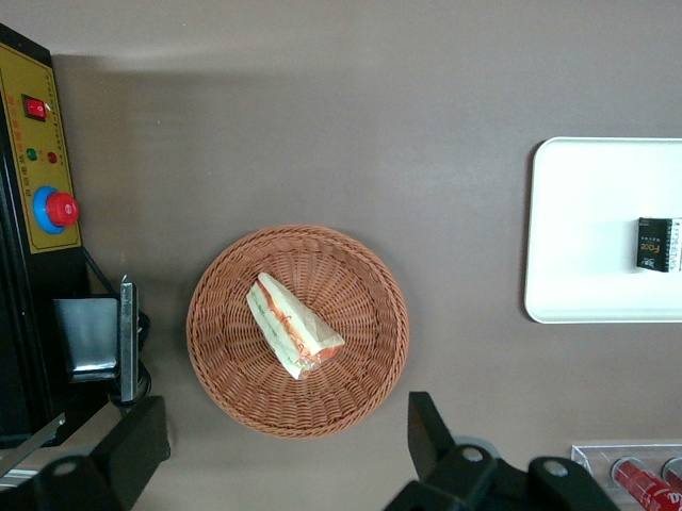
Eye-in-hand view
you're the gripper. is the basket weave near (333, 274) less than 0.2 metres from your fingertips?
no
